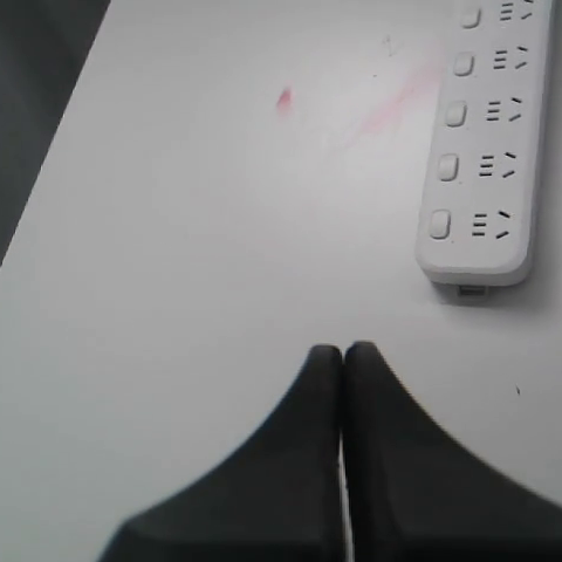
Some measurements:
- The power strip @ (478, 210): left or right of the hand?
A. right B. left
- A
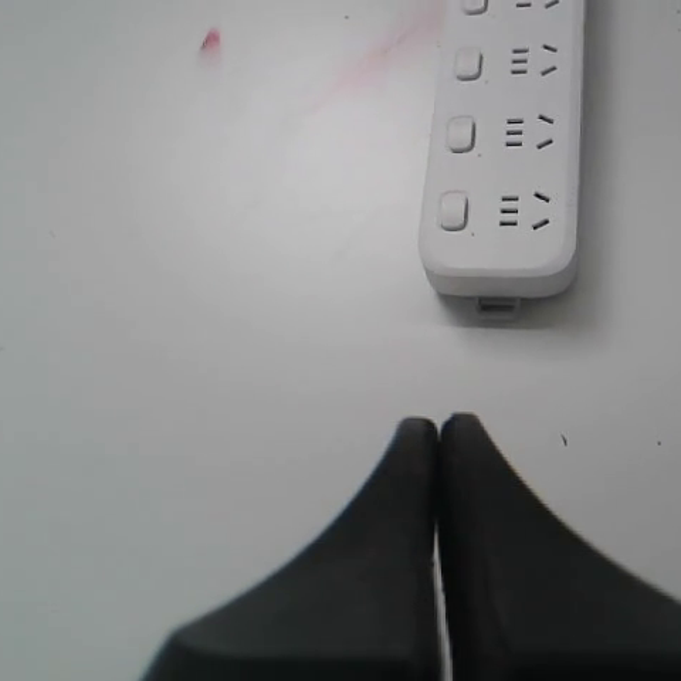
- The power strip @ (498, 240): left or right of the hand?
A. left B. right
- B
